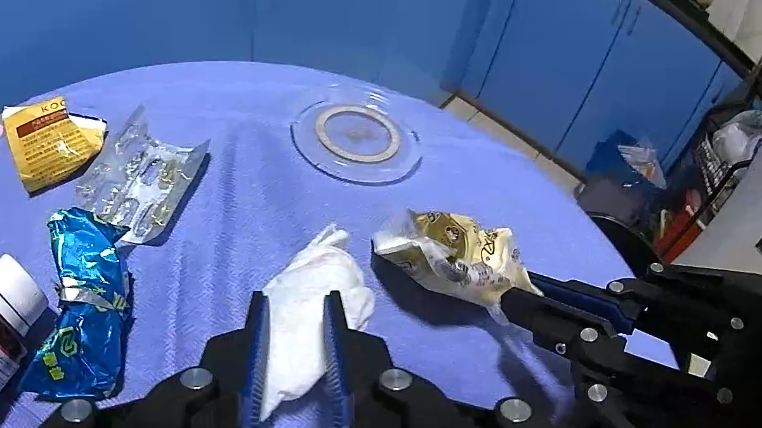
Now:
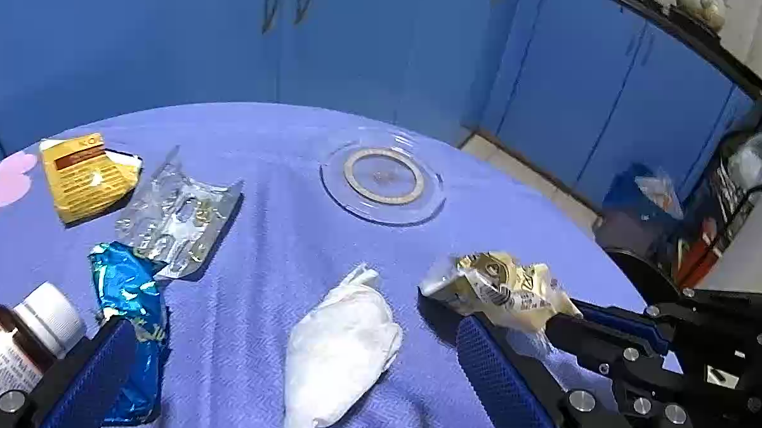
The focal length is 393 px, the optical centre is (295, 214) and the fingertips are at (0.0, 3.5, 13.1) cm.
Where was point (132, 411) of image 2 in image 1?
[95, 385]
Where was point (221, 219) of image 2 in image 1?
[186, 181]
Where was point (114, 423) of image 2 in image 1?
[78, 399]
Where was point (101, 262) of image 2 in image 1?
[60, 229]
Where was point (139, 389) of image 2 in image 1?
[100, 362]
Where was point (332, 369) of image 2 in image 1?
[299, 338]
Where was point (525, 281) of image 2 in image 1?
[486, 245]
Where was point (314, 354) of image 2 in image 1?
[280, 322]
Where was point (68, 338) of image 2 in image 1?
[29, 312]
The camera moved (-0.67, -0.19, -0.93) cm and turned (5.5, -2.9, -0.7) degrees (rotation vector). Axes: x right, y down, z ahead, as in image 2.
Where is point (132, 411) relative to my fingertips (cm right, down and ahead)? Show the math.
Match in image 1: (95, 385)
Lens distortion: too large to triangulate
Depth ≈ 13.2 cm
Right of the camera ≈ -6.5 cm
Down from the camera ≈ 7.8 cm
Offset = (right, down, depth) - fingertips = (-6.5, 7.8, 13.2) - (0.0, 3.5, 13.1) = (-6.5, 4.3, 0.1) cm
Is that point where the fingertips would close? no
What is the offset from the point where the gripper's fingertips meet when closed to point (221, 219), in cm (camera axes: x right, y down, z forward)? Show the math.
Match in image 1: (186, 181)
Lens distortion: too large to triangulate
Depth ≈ 21.5 cm
Right of the camera = (x - centre x) × depth / focal length = (221 - 295) × 21.5 / 393 = -4.0 cm
Down from the camera = (y - centre y) × depth / focal length = (219 - 214) × 21.5 / 393 = 0.3 cm
Offset = (right, down, depth) - fingertips = (-4.0, 0.3, 21.5) - (0.0, 3.5, 13.1) = (-4.0, -3.2, 8.4) cm
Is that point where the fingertips would close? no
